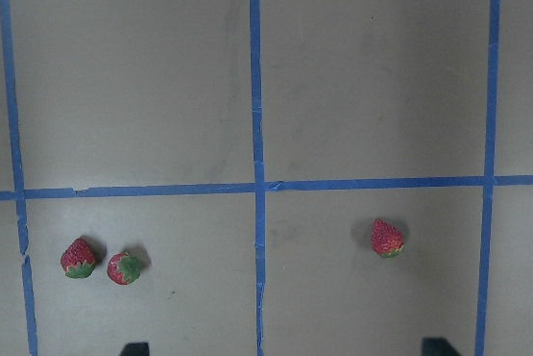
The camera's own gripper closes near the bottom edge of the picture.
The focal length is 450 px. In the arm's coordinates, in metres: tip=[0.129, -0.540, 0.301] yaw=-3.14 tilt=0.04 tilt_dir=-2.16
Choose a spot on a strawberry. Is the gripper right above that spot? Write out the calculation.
Strawberry: at (387, 239)
Spot straight below the gripper: (257, 226)
Error right in the picture ~ 0.127 m
Error up in the picture ~ -0.011 m
Picture right, in the arm's axes = (cos(yaw), sin(yaw)) = (cos(-3.14), sin(-3.14)) = (-1.000, -0.002)
Picture up, in the arm's axes = (-sin(yaw), cos(yaw)) = (0.002, -1.000)
Move = error right * picture right + error up * picture up = 0.127 * (-1.000, -0.002) + (-0.011) * (0.002, -1.000) = (-0.127, 0.011) m
New position = tip + move = (0.129, -0.540) + (-0.127, 0.011) = (0.002, -0.529) m
Length of the move = sqrt((-0.127)**2 + 0.011**2) = 0.127 m
Lined up (within 0.02 m)? 0.127 >= 0.02, so no
